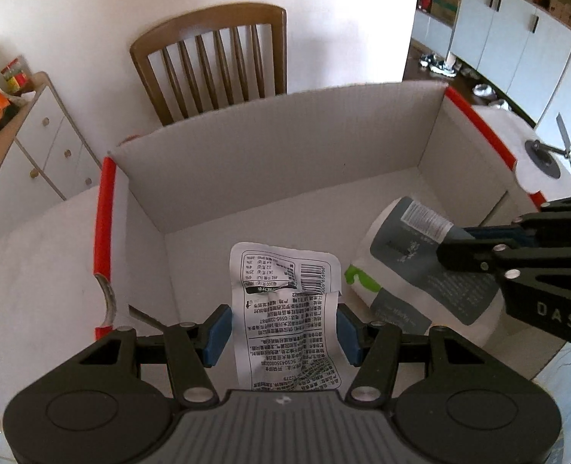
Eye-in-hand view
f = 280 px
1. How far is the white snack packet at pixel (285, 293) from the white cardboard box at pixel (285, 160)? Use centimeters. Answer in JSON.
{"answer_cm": 11.1}
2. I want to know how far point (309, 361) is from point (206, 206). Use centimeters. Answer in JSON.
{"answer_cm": 14.9}
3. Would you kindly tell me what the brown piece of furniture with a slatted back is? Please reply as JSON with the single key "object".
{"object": "chair"}
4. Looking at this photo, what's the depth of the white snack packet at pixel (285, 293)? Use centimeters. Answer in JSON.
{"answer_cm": 14.8}
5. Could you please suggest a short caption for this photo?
Gripper reaching into an open container
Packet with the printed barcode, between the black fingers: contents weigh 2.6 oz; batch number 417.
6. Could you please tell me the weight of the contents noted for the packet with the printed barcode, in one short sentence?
The contents weigh 2.6 oz.
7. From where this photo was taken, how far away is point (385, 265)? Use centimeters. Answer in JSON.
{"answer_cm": 18.9}
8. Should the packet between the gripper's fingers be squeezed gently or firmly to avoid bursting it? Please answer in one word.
Gently
